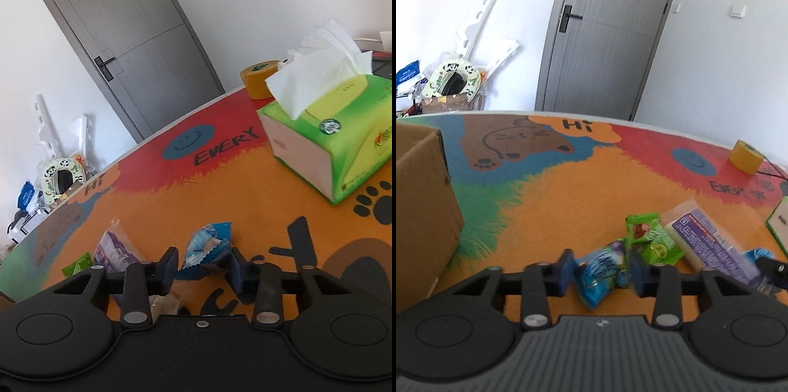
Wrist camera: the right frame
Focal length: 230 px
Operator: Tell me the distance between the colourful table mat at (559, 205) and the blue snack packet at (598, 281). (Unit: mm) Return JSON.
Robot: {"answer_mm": 97}
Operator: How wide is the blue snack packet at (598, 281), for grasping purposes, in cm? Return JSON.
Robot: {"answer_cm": 3.4}
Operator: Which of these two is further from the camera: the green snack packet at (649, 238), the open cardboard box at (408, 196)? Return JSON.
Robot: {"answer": "green snack packet"}
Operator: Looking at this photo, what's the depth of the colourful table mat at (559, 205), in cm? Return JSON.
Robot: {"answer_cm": 21.7}
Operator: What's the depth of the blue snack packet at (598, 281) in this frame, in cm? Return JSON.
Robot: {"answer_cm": 14.3}
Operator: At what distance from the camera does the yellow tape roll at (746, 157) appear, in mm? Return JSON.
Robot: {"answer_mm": 408}
